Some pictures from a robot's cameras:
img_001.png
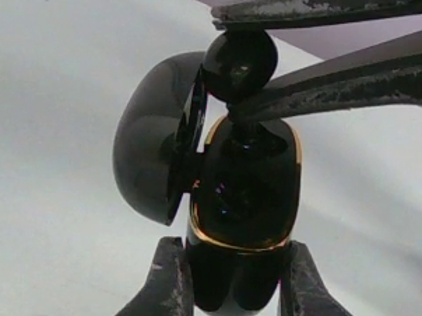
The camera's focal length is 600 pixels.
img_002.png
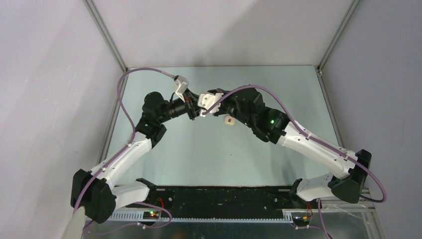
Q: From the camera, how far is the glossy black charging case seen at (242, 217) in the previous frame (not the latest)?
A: 12.5 centimetres
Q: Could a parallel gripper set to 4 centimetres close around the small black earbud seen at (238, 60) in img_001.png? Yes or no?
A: yes
